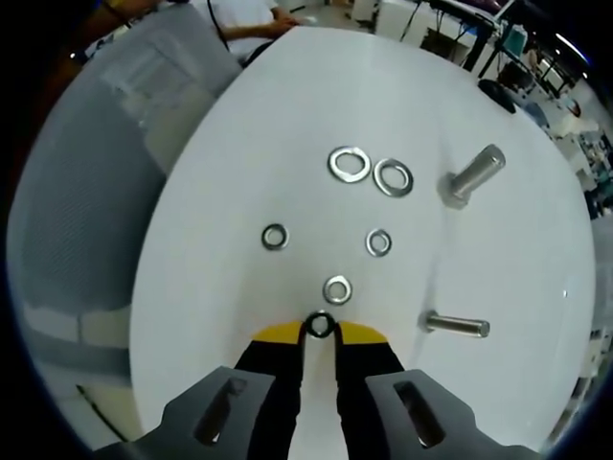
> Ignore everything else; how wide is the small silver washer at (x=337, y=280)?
1.9 cm
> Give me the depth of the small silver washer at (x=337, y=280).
12.9 cm
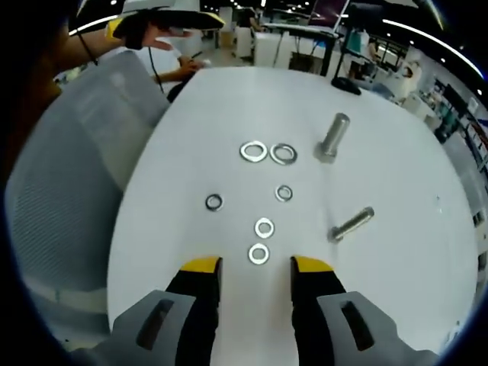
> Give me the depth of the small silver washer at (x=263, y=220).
15.0 cm
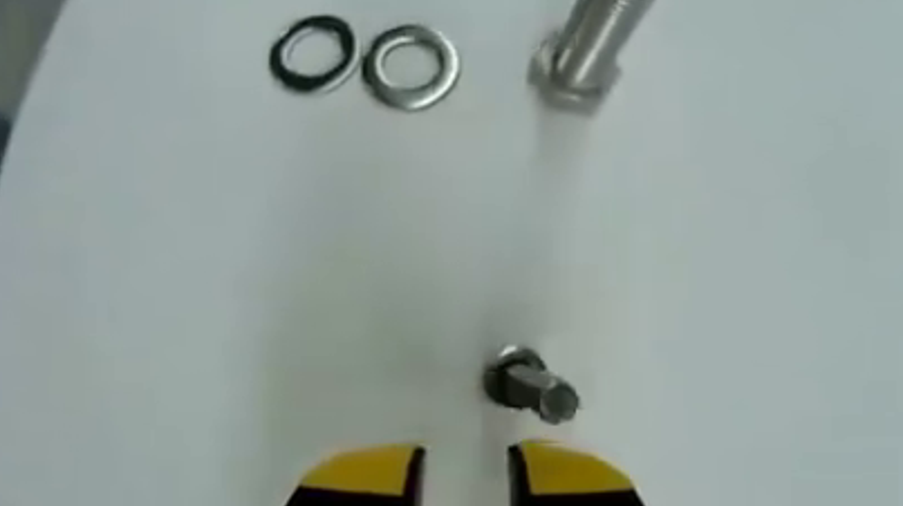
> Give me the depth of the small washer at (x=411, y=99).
16.2 cm
